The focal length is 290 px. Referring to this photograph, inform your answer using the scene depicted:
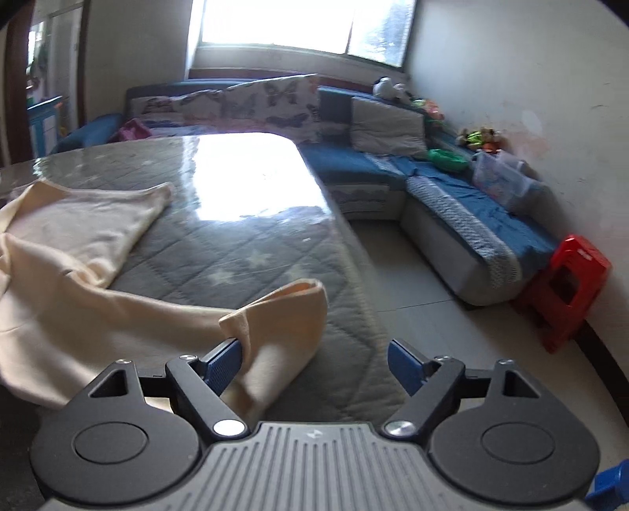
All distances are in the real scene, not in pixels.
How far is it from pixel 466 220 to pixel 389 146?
35.40 inches

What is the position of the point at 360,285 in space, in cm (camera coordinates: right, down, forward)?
(3.8, 1.2, 24.5)

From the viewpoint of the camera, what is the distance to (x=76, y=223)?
242 millimetres

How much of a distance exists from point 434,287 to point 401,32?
2.76 metres

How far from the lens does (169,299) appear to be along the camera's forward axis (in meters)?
0.20

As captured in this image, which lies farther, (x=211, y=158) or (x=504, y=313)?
(x=504, y=313)

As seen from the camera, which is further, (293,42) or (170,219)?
(293,42)

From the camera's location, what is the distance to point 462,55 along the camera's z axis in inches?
68.19

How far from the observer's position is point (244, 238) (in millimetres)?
272

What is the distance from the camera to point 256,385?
0.14 metres

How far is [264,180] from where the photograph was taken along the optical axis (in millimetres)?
388

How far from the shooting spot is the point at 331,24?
2.04 m

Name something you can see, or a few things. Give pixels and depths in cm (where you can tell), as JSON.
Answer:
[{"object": "red stool", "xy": [566, 287]}, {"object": "sweatshirt", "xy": [71, 252], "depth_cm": 20.8}, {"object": "blue sofa", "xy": [452, 197], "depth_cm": 139.1}]

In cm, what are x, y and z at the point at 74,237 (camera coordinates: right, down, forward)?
(-25.0, -3.6, 22.5)

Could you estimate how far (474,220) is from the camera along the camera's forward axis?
48.28 inches

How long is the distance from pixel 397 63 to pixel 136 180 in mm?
3184

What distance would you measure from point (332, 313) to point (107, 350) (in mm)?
163

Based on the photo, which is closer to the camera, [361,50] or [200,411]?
[200,411]
